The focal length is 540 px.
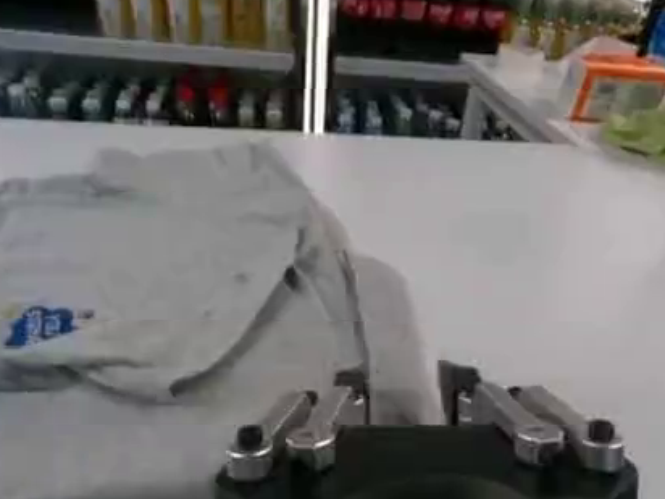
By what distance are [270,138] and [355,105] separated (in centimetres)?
96.1

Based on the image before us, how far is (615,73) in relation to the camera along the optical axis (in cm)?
78.8

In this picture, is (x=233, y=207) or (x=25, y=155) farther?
(x=25, y=155)

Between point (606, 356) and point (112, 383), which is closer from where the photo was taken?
point (112, 383)

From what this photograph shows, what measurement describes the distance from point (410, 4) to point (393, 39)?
94 mm

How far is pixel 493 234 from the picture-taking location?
47.7cm

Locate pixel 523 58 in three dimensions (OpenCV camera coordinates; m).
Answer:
(0.403, -0.401, 1.096)

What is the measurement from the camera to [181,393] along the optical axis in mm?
300

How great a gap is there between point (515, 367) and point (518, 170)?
0.356m

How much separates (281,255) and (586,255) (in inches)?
10.60

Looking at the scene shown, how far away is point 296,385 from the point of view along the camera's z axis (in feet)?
1.009

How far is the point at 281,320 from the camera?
356mm

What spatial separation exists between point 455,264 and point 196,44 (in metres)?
1.093

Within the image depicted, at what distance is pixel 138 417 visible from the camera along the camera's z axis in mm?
281

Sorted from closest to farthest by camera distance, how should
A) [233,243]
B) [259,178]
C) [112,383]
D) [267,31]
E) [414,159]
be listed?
[112,383] → [233,243] → [259,178] → [414,159] → [267,31]

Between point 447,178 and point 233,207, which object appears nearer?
point 233,207

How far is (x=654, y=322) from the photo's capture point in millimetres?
377

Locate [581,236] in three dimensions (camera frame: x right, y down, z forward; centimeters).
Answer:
(23.8, -1.3, 48.7)

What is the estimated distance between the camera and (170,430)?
10.76 inches

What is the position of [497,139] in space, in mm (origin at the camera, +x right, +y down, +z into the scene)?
(466, -309, 1469)

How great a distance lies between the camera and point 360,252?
435 millimetres

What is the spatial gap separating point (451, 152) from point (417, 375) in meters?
0.400

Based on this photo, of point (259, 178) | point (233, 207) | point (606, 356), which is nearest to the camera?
point (606, 356)
